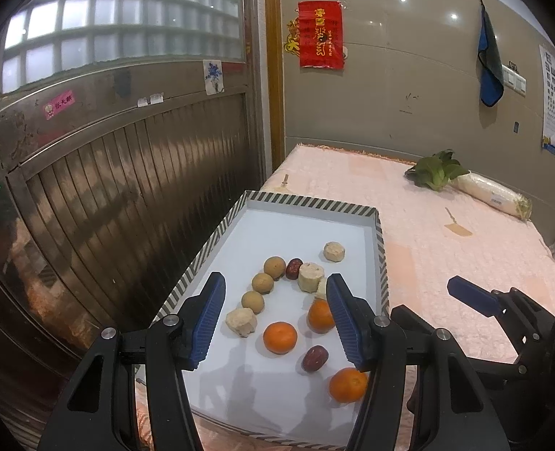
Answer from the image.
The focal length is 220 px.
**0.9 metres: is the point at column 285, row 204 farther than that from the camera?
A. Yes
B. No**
B.

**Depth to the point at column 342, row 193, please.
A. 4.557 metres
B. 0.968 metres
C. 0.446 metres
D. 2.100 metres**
C.

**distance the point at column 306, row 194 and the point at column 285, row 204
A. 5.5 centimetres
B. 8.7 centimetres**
B.

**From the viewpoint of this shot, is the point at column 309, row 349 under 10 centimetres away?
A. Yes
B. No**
B.

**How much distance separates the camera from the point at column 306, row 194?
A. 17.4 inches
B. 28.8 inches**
A.

